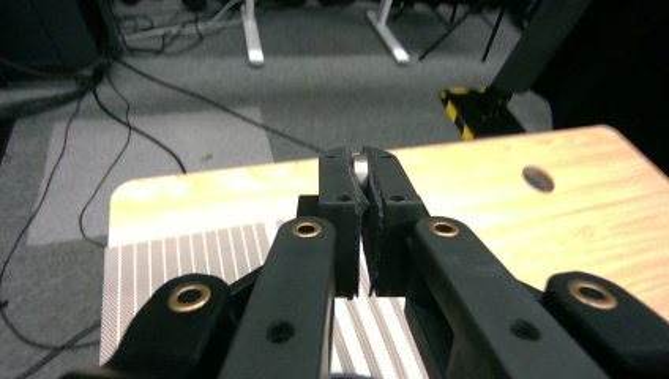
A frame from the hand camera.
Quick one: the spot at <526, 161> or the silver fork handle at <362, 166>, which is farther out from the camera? The farther one is the spot at <526, 161>.
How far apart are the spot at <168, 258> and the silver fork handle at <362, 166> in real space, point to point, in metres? My estimate is 0.287 metres.
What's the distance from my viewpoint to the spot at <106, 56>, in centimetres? Somewhere near 129.9 centimetres.
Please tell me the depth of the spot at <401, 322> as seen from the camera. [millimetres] The camera is 331 millimetres from the spot at <401, 322>.
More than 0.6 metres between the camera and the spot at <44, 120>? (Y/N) Y
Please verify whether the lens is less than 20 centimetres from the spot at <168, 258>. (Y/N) N
